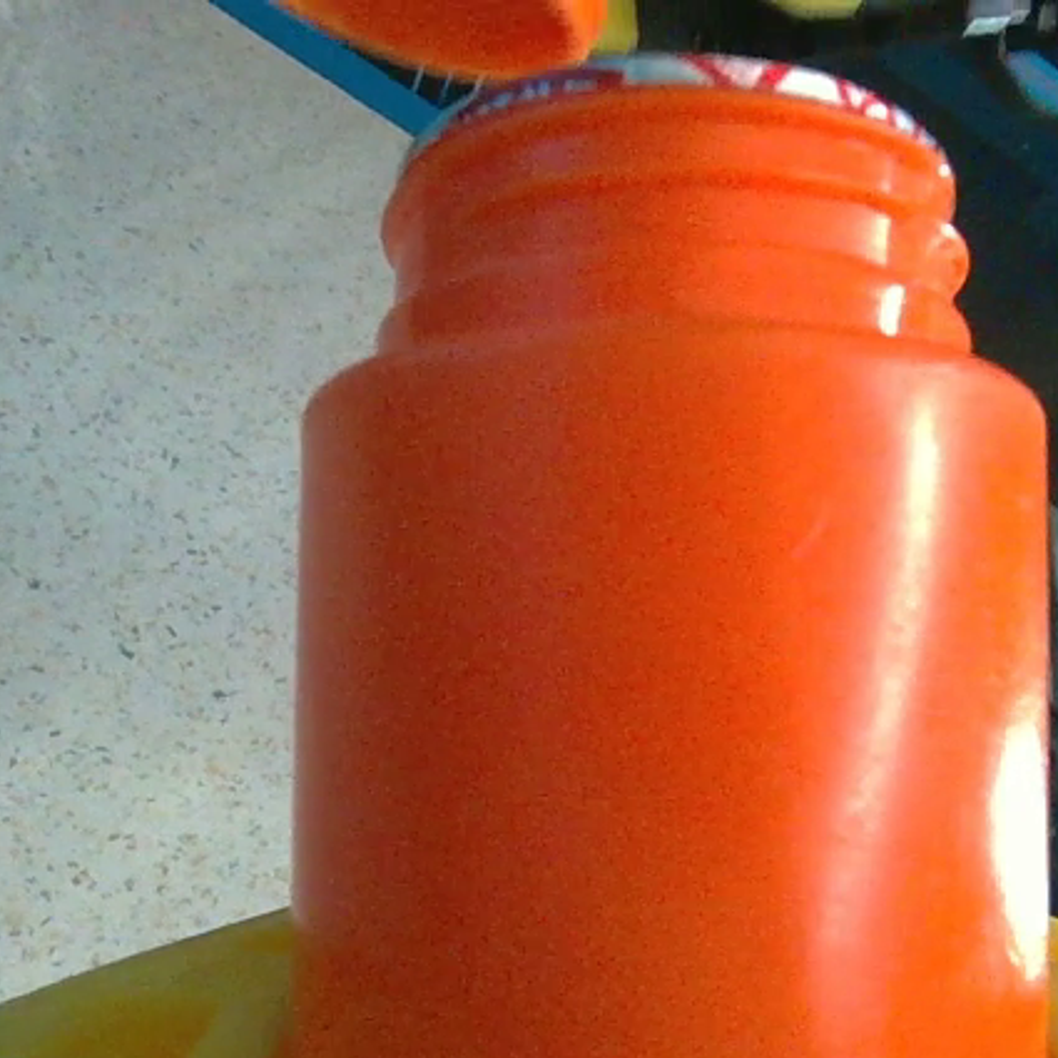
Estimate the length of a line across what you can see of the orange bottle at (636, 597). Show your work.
True size ≈ 4.9 cm
Opposite edges: (300, 596), (1049, 600)
Size in the image = √((1049 - 300)² + (600 - 596)²) = 749 px
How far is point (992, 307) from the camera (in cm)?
62.3
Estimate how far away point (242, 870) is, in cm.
29.2
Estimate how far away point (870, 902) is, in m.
0.053
